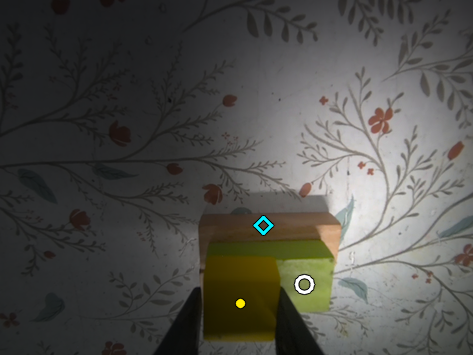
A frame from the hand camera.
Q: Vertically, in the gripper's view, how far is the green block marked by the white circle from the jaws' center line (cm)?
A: up by 0.3 cm
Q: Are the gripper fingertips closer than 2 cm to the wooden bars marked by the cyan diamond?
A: nope
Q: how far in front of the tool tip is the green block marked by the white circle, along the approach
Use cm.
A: 0.5 cm
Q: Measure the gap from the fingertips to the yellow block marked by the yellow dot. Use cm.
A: 1.4 cm
